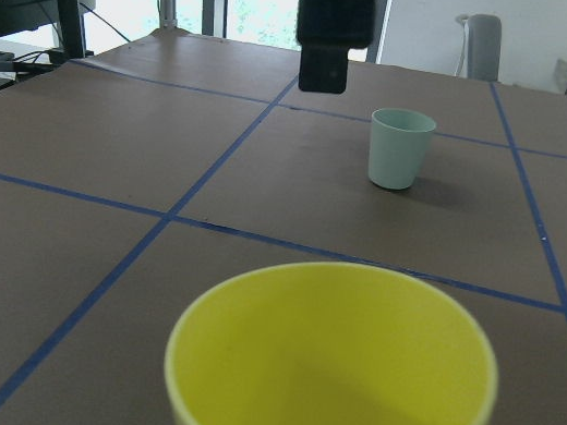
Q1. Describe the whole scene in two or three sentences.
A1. A brown surface is marked with a grid of dark blue lines. A large, blurry yellow object with a rounded top fills the foreground, and a pale green cup stands farther back. A dark object hangs into view from the top, and bright windows are visible behind the surface.

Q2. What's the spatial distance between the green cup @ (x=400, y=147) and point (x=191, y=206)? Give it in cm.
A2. 25.6 centimeters

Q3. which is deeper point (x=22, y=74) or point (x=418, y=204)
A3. point (x=22, y=74)

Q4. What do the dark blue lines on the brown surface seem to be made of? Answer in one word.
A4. Tape

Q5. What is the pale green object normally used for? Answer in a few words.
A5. Holding drinks

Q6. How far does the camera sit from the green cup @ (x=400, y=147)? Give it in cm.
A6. 60.4 centimeters

